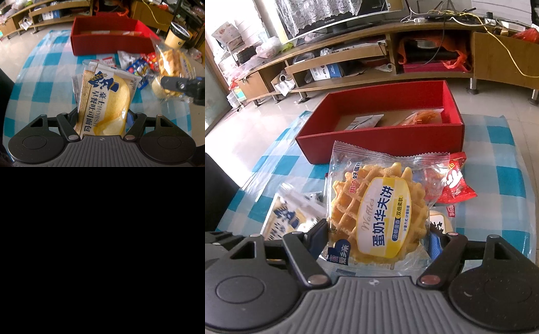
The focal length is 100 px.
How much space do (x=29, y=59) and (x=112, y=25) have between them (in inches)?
14.10

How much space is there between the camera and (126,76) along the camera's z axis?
0.139m

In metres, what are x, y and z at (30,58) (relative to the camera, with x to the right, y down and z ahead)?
(-0.253, -0.098, 0.258)

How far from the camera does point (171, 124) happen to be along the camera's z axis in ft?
0.220

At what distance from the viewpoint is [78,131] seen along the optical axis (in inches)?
4.75

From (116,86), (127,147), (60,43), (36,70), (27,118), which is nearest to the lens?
(127,147)

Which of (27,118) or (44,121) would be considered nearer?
(44,121)

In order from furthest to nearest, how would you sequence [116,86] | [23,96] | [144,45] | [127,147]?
[144,45] > [23,96] > [116,86] > [127,147]

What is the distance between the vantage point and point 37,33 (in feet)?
2.697

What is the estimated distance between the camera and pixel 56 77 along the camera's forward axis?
0.227 meters

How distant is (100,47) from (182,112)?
0.311 m

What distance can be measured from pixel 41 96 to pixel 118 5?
3.277 ft

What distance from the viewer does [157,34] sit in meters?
0.882

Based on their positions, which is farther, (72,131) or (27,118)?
(27,118)

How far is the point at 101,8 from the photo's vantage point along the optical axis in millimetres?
689

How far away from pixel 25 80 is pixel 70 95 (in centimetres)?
15.9

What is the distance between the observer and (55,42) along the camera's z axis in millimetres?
300

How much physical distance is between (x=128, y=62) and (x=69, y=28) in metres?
0.887

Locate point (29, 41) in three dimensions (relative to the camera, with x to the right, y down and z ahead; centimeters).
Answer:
(-80.9, -50.3, 75.2)

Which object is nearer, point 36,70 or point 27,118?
point 27,118

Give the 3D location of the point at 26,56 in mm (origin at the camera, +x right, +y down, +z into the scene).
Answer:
(-681, -267, 636)

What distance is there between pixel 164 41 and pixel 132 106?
1.068 m

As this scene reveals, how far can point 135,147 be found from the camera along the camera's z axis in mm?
49
